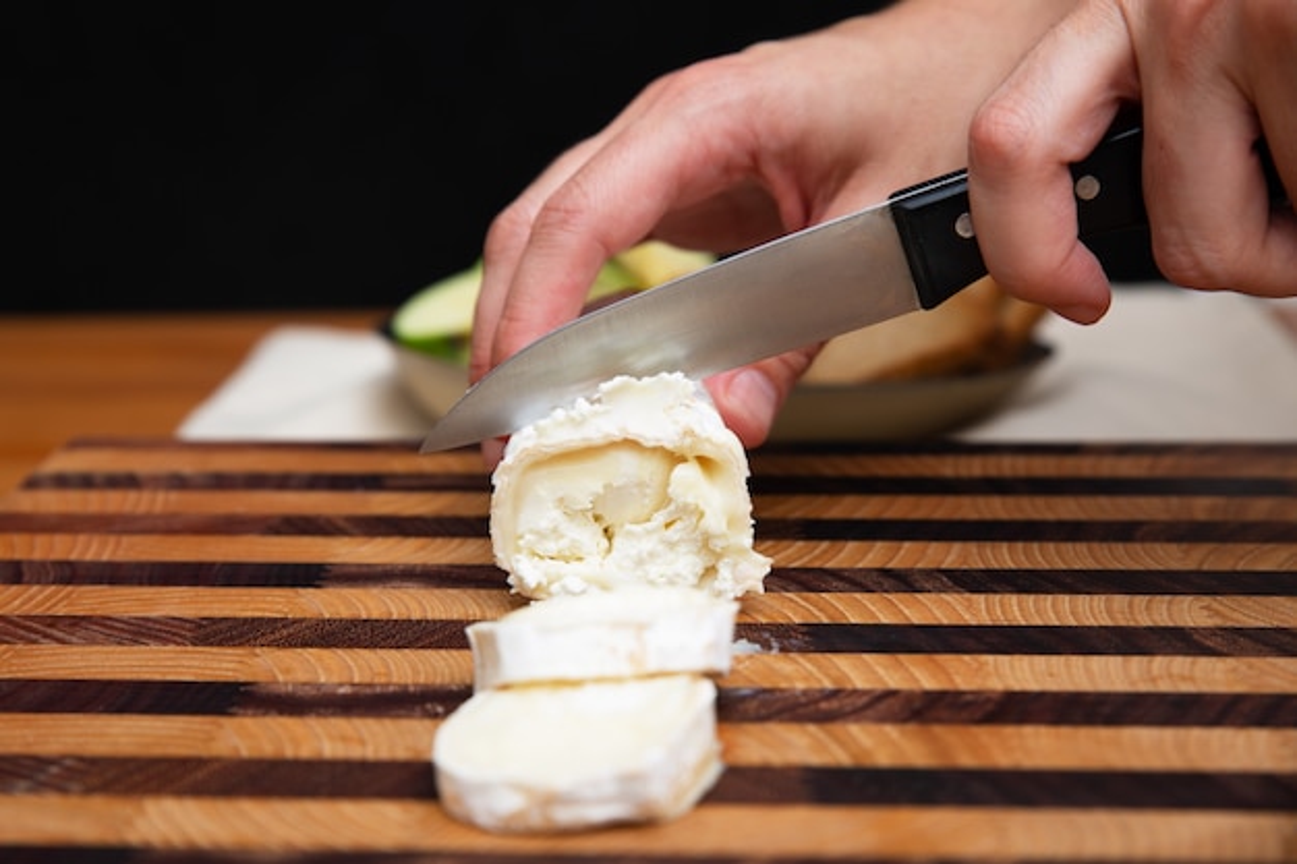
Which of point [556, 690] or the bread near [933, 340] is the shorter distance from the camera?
That would be point [556, 690].
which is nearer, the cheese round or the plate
The cheese round is the nearer one.
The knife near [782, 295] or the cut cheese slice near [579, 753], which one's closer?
The cut cheese slice, it seems.
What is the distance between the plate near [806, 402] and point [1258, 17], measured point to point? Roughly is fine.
Close to 19 cm.
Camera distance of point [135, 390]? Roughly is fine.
Approximately 79 cm.
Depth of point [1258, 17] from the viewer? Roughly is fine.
Depth: 50 cm.
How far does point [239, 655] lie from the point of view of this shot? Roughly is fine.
Point [239, 655] sits about 53 cm away.
